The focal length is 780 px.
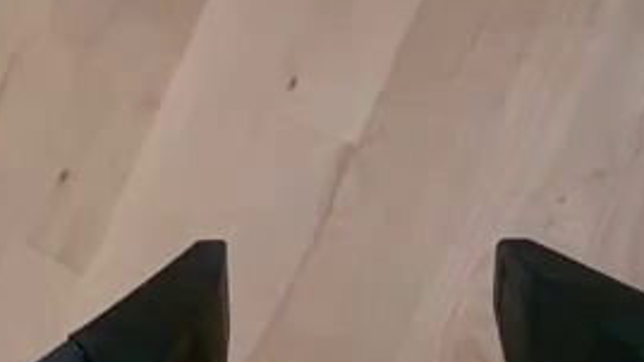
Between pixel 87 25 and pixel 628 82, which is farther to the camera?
pixel 87 25

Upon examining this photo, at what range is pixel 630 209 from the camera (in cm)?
27.5

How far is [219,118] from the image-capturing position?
0.332 meters

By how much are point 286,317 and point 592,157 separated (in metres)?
0.129

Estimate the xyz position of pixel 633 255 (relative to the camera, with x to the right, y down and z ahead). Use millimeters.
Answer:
(106, 25, 272)

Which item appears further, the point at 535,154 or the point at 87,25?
the point at 87,25

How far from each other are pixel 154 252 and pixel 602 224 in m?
0.178

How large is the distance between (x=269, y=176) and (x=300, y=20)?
68 millimetres

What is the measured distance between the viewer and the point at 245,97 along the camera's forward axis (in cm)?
33.0

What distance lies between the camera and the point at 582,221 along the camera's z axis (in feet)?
0.915

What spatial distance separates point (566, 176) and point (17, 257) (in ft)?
0.785

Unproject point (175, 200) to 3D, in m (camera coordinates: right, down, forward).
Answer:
(-0.063, 0.008, 0.331)

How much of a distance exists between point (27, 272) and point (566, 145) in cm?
23.7

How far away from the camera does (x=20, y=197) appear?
356mm

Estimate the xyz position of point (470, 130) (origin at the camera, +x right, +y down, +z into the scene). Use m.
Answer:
(0.056, -0.019, 0.298)

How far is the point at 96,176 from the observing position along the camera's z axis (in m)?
0.346

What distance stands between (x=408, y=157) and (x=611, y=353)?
0.752 feet

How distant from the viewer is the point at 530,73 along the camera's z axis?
295 mm

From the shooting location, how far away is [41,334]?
0.339 meters

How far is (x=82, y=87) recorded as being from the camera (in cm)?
35.8

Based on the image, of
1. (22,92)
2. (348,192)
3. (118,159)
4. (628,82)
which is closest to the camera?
(628,82)

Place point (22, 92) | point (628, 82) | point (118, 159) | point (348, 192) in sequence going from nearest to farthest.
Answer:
point (628, 82)
point (348, 192)
point (118, 159)
point (22, 92)

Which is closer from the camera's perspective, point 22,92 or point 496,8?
point 496,8
